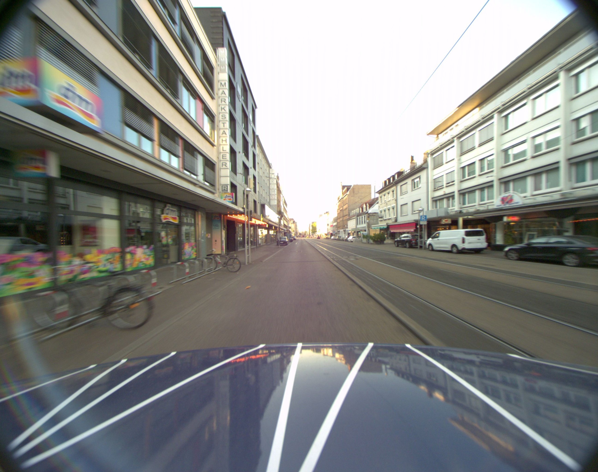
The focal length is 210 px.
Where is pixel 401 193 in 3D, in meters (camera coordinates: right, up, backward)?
(16.65, 7.45, -34.64)

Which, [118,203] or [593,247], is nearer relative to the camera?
[118,203]

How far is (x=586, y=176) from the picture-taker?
12448 mm

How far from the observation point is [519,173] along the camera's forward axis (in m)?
16.2

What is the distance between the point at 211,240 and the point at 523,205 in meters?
23.0

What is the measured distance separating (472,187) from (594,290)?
58.6 feet

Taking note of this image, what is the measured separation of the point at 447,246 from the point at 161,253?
21683 millimetres

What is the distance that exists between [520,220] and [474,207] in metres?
5.00

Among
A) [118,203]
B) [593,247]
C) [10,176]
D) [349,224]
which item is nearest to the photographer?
[10,176]

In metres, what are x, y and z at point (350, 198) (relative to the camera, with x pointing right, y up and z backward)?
(17.88, 14.16, -74.49)

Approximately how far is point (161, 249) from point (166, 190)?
4842mm

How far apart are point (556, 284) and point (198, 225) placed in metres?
15.7

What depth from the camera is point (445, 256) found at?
51.1ft

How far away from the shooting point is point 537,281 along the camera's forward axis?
6.79m

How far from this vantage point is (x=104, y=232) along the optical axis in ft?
23.4

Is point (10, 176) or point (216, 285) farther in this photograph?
point (216, 285)

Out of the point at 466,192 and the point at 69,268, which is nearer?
the point at 69,268

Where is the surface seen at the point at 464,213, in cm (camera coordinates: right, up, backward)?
(1695, 262, -2168)

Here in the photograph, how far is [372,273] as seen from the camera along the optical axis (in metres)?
8.46

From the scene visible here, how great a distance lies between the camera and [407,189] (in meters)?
32.8

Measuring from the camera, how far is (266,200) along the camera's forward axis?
38716mm

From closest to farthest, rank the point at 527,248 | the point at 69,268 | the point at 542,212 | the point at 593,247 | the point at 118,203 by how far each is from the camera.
the point at 69,268
the point at 118,203
the point at 593,247
the point at 527,248
the point at 542,212

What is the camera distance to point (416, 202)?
30310 mm
